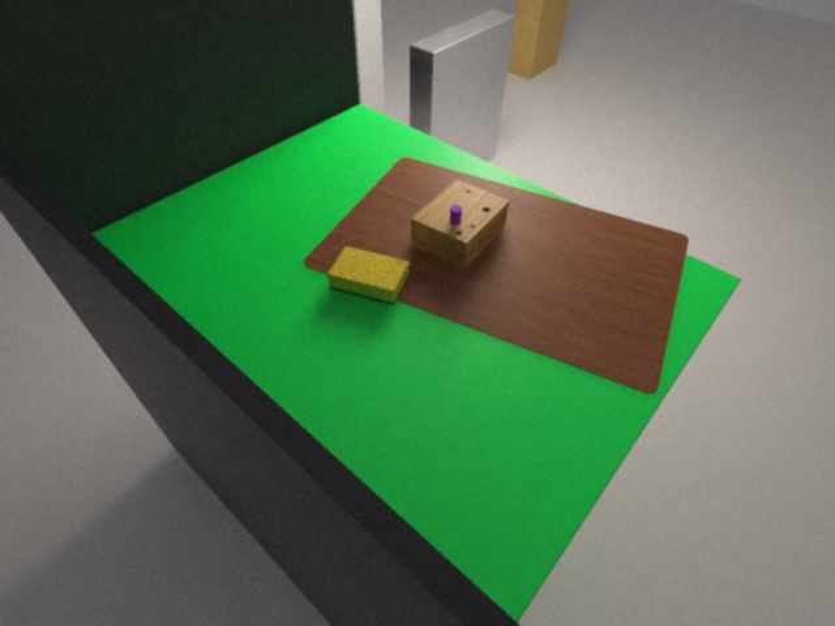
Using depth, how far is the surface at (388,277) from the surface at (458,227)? Roughly 15.1 cm
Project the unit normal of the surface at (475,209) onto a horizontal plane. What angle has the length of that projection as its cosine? Roughly 89°
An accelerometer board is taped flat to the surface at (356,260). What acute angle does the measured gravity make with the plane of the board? Roughly 90°
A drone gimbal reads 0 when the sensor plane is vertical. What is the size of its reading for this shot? Roughly 48°
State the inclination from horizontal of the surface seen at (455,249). Roughly 90°
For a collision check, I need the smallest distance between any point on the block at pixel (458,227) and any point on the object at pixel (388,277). Roughly 6.7 cm
